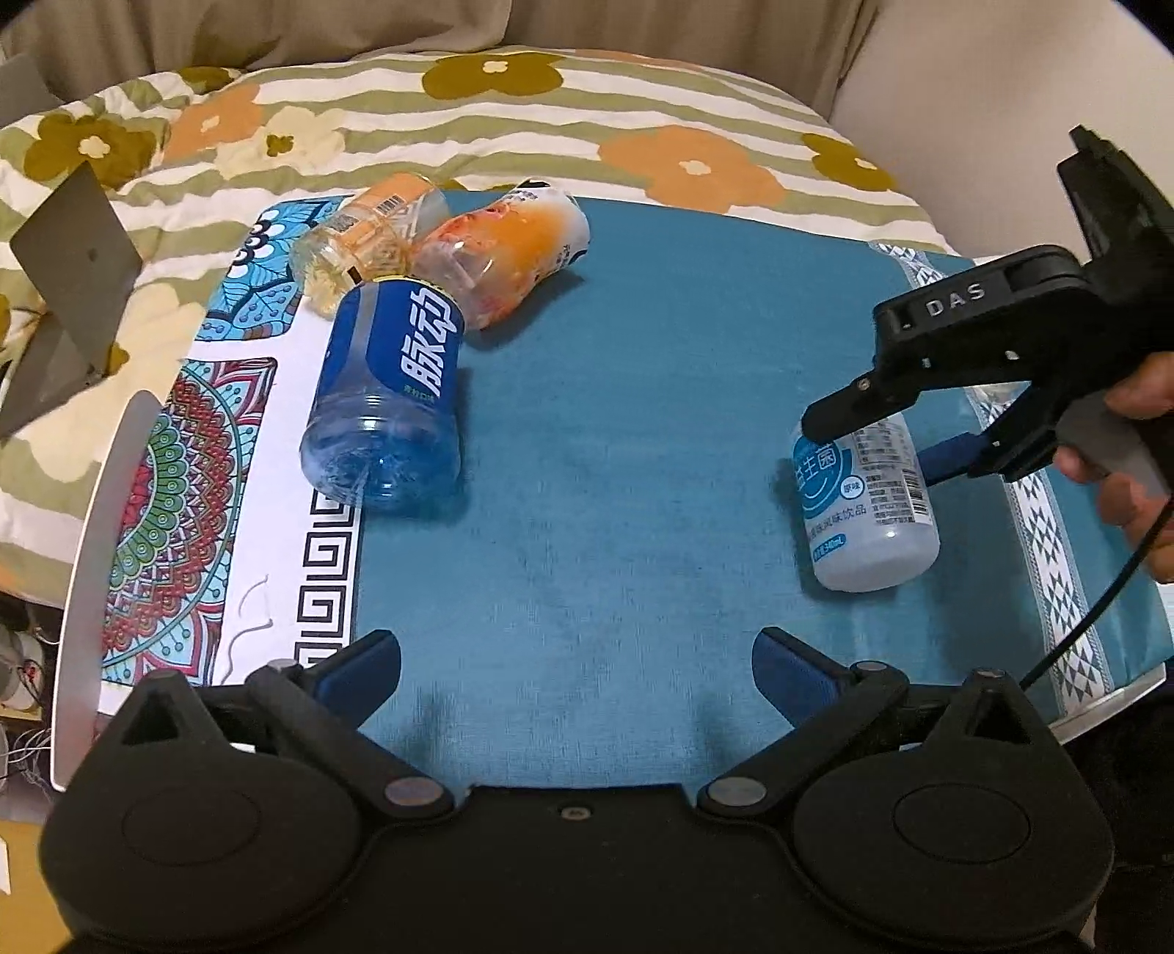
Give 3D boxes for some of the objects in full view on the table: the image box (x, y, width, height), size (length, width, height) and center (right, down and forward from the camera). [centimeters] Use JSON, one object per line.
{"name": "blue plastic bottle", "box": [300, 277, 164, 234], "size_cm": [8.2, 5.8, 6.1], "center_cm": [-8.0, -3.2, 21.9]}

